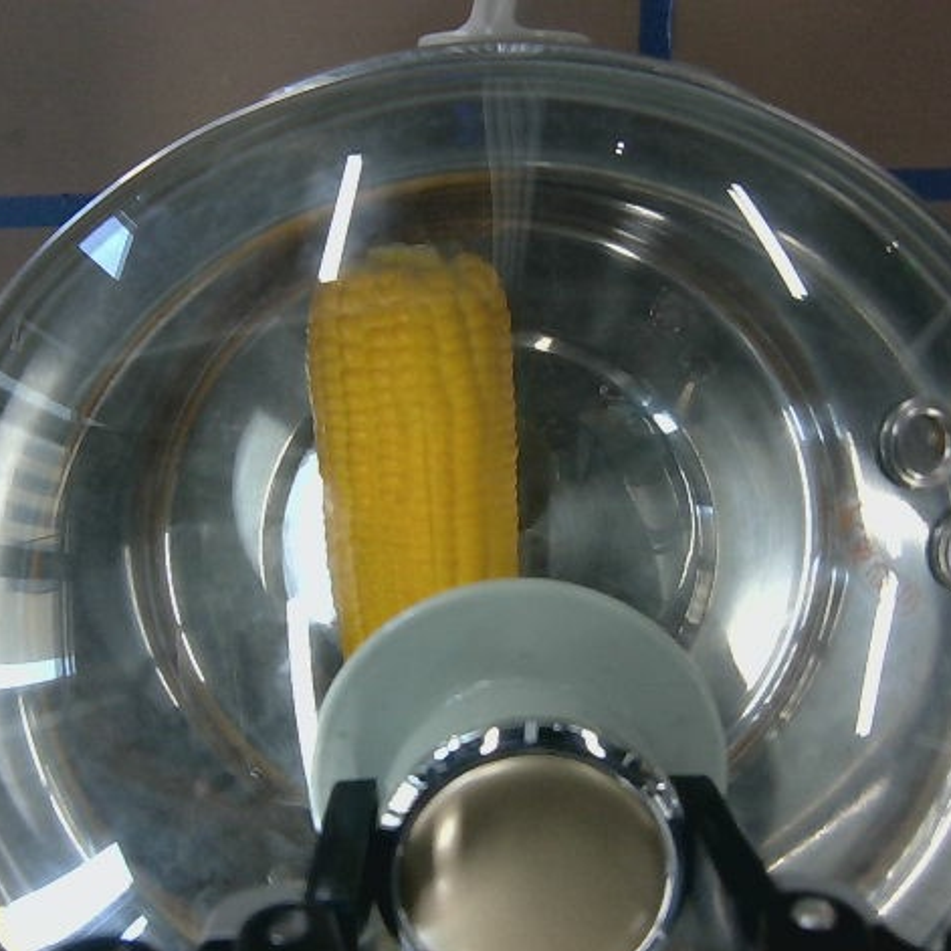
[request] you're the gripper. is the corn seen at column 408, row 334 less than 20 cm from your fingertips?
[reply] yep
[request] Distance and direction, both horizontal and vertical, from the gripper's aim to the lid seen at column 802, row 445? Use centimeters.
[reply] right: 8.1 cm; up: 6.1 cm
[request] What forward distance along the tool axis separates the fingertips from the lid seen at column 802, row 445? Use centimeters.
[reply] 9.4 cm
